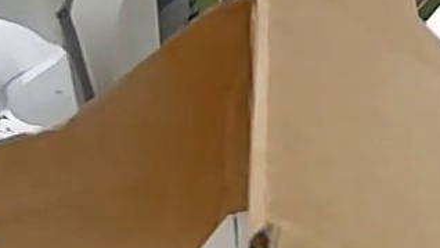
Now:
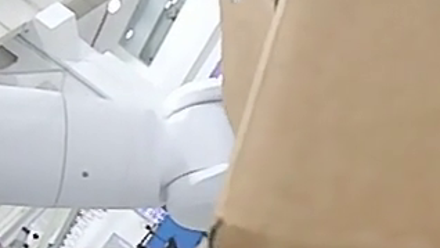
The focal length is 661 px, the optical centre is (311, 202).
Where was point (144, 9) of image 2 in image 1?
out of view
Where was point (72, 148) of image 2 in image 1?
out of view
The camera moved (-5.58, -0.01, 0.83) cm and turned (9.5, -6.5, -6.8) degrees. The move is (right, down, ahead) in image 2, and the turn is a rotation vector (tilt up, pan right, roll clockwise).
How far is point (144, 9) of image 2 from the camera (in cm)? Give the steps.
In image 1: out of view, so can't triangulate
Depth by eye ≈ 544.4 cm
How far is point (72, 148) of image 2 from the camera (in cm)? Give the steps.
In image 1: out of view, so can't triangulate
Depth by eye ≈ 46.5 cm
